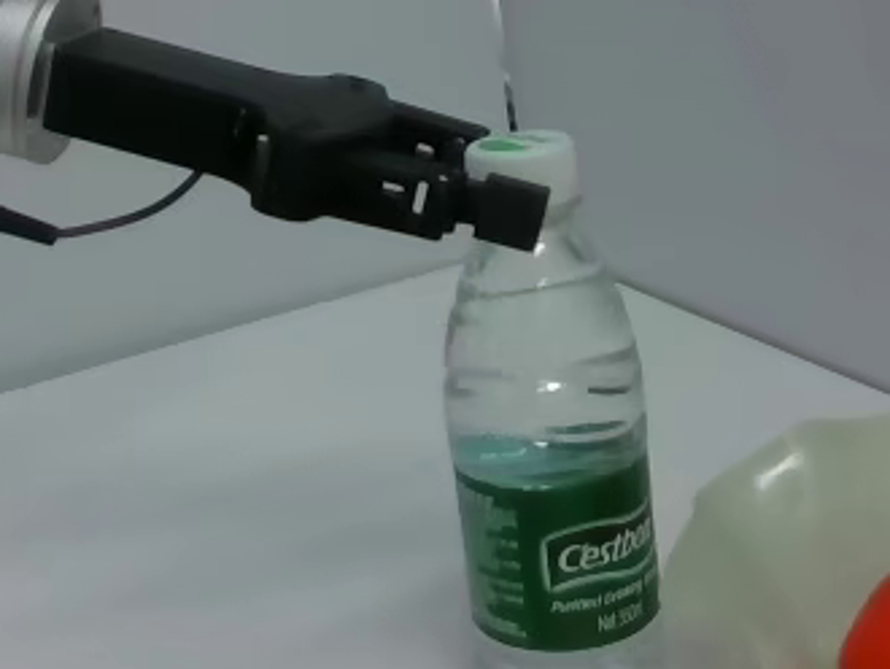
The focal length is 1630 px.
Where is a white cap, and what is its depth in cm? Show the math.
Pixel: (529, 157)
Edge pixels: (467, 171), (575, 171)
Apparent size = 575 - 467 = 108 px
Physical size ≈ 3.0 cm
Depth = focal length · physical size / apparent size = 1630 · 3.0 / 108 = 45.3 cm
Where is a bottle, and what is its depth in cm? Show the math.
Pixel: (543, 368)
Edge pixels: (451, 437), (642, 422)
Apparent size = √((642 - 451)² + (437 - 422)²) = 192 px
Physical size ≈ 5.6 cm
Depth = focal length · physical size / apparent size = 1630 · 5.6 / 192 = 47.5 cm
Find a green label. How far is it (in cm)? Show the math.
Pixel: (562, 554)
Edge pixels: (469, 565), (655, 552)
Apparent size = √((655 - 469)² + (565 - 552)²) = 186 px
Physical size ≈ 5.6 cm
Depth = focal length · physical size / apparent size = 1630 · 5.6 / 186 = 49.1 cm
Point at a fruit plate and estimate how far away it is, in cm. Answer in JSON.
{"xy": [794, 535], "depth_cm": 52.5}
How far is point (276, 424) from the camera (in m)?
0.764
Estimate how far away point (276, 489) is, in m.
0.697
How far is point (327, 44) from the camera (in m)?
0.901
